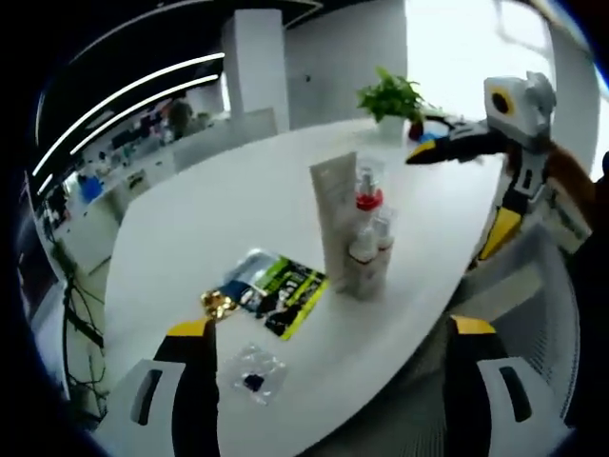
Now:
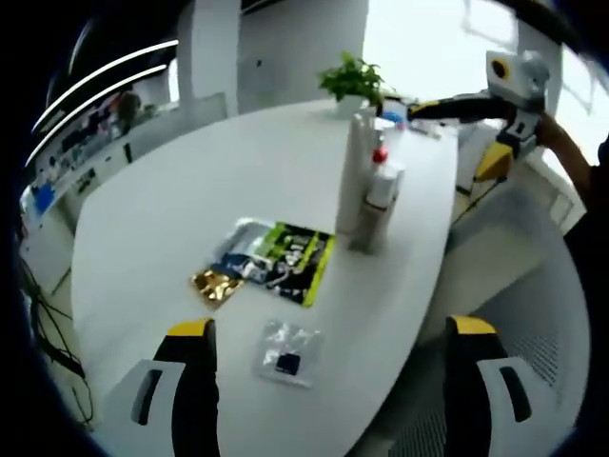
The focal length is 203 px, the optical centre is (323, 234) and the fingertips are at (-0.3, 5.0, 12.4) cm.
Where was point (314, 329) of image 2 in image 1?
[282, 361]
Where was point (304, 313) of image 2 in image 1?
[280, 345]
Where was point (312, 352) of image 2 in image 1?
[276, 379]
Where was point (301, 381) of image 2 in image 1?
[258, 398]
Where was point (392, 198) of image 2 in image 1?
[378, 249]
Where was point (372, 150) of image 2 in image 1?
[355, 199]
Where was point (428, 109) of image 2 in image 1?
[424, 152]
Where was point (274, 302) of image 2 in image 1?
[259, 330]
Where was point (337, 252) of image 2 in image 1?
[328, 294]
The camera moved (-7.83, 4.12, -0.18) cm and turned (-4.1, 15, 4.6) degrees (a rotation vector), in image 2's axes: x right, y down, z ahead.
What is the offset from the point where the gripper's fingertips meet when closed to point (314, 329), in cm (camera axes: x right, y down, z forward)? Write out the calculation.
Match in image 1: (282, 361)
Lens distortion: noticeable, but triangulation still works here
Without the rotation = (282, 361) rotated by (4.1, -15, -4.6) degrees = (236, 356)
Parallax in x = 236 − 314 = -78 px
Pixels from centre = 236 − 323 = -87 px
Depth = (focal length × move right − pixels from centre × move ahead) / parallax = (203 × (-7.83) − (-87) × (-0.18)) / (-78) = (-1589.49 − 15.66) / (-78) = -1605.15 / (-78) = 20.6 cm
Right of the camera ≈ -1.0 cm
Down from the camera ≈ 10.5 cm
From the fingertips = (right, down, depth) − fingertips = (-1.0, 10.5, 20.6) − (-0.3, 5.0, 12.4) = (-0.7, 5.5, 8.2) cm
If I closed now, would that point be between the fingertips? no
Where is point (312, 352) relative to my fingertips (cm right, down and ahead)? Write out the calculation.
Match in image 1: (276, 379)
Lens distortion: too large to triangulate
Depth ≈ 18.0 cm
Right of the camera ≈ -1.1 cm
Down from the camera ≈ 12.0 cm
From the fingertips = (right, down, depth) − fingertips = (-1.1, 12.0, 18.0) − (-0.3, 5.0, 12.4) = (-0.8, 7.0, 5.6) cm
If I closed now, would that point be between the fingertips? no
